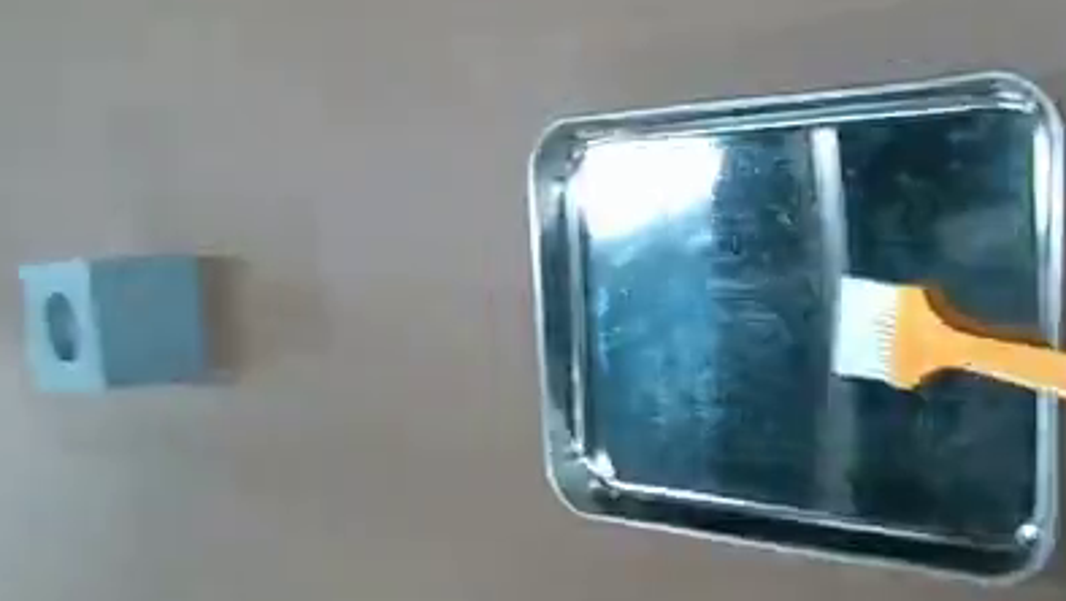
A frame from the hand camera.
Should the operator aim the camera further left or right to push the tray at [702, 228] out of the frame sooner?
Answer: left
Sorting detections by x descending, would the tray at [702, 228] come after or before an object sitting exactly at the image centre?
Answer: before
